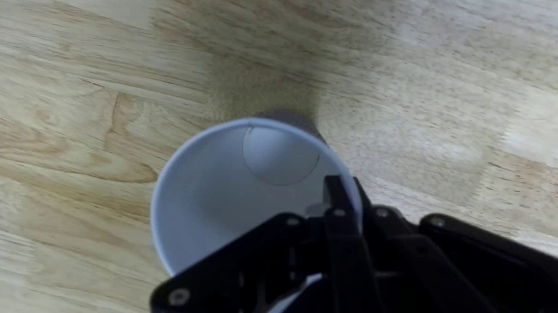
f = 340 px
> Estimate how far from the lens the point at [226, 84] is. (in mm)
That's 263 mm.
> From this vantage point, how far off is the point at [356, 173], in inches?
Around 10.6 in.
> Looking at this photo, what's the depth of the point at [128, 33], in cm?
About 26.0 cm from the camera.
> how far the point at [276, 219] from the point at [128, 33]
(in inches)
They're about 8.4 in apart.
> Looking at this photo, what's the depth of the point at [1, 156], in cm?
Around 28.8 cm.
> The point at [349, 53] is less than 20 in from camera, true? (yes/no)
Yes
